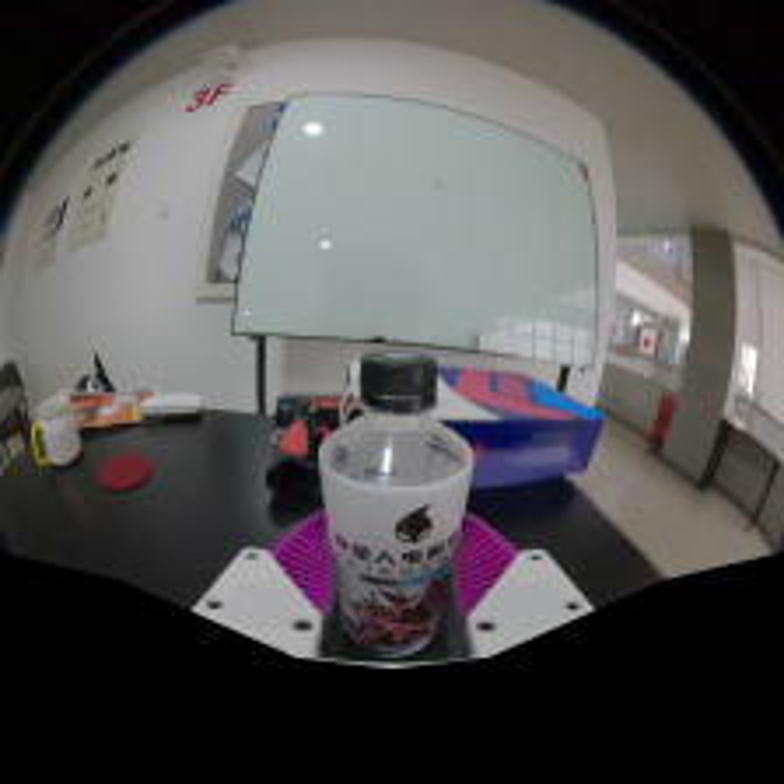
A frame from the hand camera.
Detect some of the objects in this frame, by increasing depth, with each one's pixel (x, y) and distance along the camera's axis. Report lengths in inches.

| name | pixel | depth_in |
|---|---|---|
| white plastic object | [253, 596] | 2.8 |
| white plastic object | [533, 596] | 2.8 |
| black and red tool | [306, 421] | 16.8 |
| white plastic object | [162, 404] | 17.3 |
| whiteboard | [372, 218] | 30.0 |
| bulletin board | [257, 152] | 36.1 |

